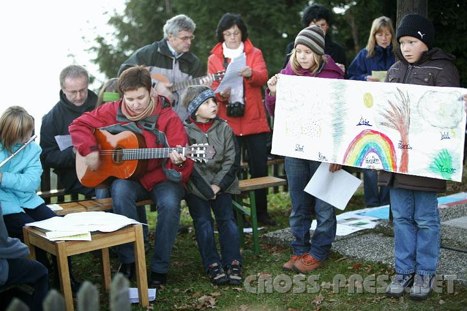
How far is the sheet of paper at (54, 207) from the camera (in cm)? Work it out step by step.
Opposite edges: (46, 205), (63, 209)
Real span ~ 15.4 cm
Span in pixels = sqrt((63 - 46)**2 + (209 - 205)**2) = 17 px
Focal length ~ 570 px
Depth = focal length * real span / span in pixels = 570 * 15.4 / 17 = 516.4 cm
